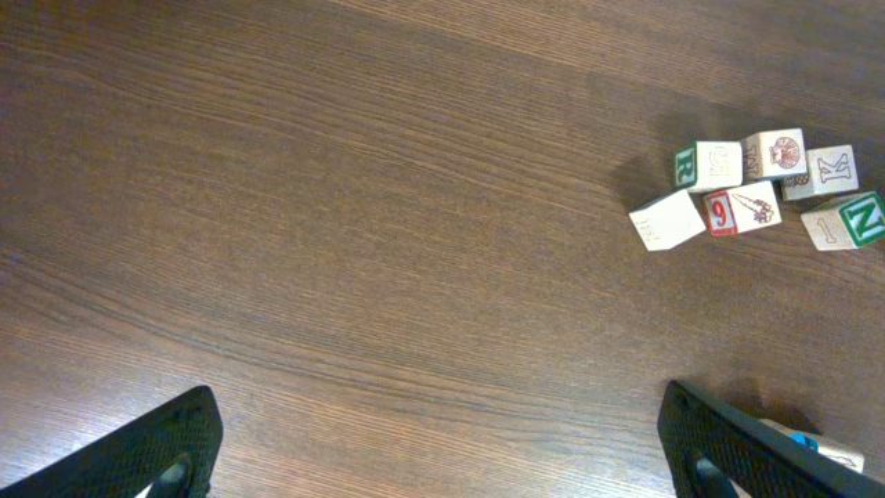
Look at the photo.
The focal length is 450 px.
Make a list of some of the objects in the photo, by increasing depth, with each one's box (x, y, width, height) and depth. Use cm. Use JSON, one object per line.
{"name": "white letter block", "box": [629, 190, 76, 62], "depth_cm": 29.4}
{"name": "white letter block", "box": [704, 181, 77, 56], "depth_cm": 29.6}
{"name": "white letter block", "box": [801, 192, 84, 58], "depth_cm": 29.7}
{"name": "white letter block", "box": [675, 141, 68, 51], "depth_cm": 29.8}
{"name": "white letter block", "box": [781, 145, 78, 56], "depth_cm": 29.9}
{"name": "white letter block", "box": [741, 129, 67, 52], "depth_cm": 30.0}

